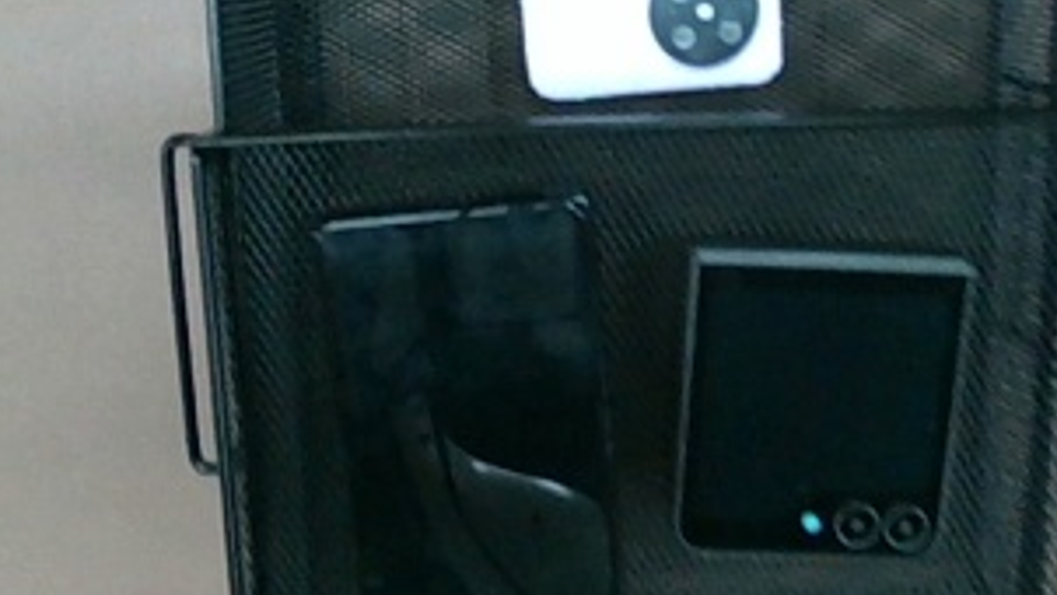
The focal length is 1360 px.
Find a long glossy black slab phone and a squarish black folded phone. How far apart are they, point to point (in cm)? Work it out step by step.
Long glossy black slab phone: at (474, 477), depth ~ 36.0 cm
Squarish black folded phone: at (824, 404), depth ~ 35.7 cm
Gap in the image plane ~ 9.4 cm
Depth gap = 36.0 - 35.7 = 0.3 cm
Straight-line distance = sqrt(gap in the image plane**2 + depth gap**2) = sqrt(9.4**2 + 0.3**2) = 9.4 cm
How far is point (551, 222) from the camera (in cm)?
34.7
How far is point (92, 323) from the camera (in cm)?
48.8
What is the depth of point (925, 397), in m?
0.357
